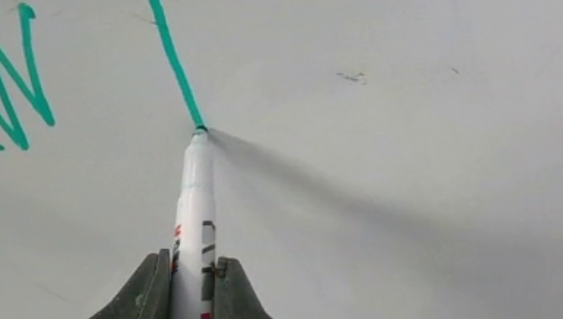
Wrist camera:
- need distance point column 13, row 53 to point column 225, row 70
Answer in centimeters.
- around 5.8 cm
- Give me the range from the camera to point column 225, row 70. Answer in centimeters.
- around 16.3 cm
- What's the range from the camera to point column 442, row 12? Answer in centimeters.
- around 15.0 cm
- Not the pixel distance, the real one: how far is point column 411, row 106 from point column 442, row 12? Answer in centimeters.
- around 2.4 cm
- depth from camera for point column 512, row 104
Answer in centimeters.
- around 16.1 cm
- Point column 414, row 151 closer than 30 cm to the lens? (yes/no)
- yes
- what is distance between point column 306, row 160 and point column 414, row 151
Answer in centimeters.
- around 2.8 cm
